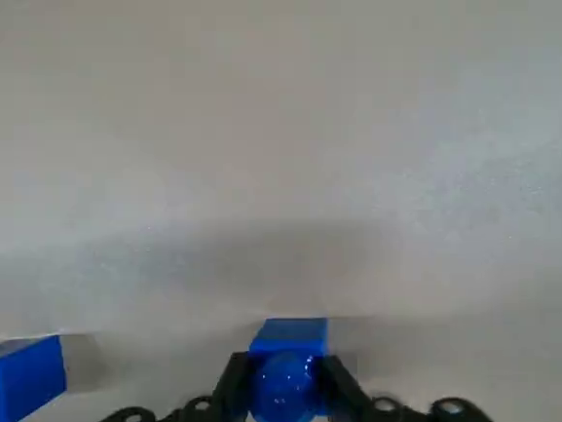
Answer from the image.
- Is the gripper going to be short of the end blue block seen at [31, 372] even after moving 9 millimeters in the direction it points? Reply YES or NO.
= YES.
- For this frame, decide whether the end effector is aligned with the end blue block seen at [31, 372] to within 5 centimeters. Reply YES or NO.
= NO.
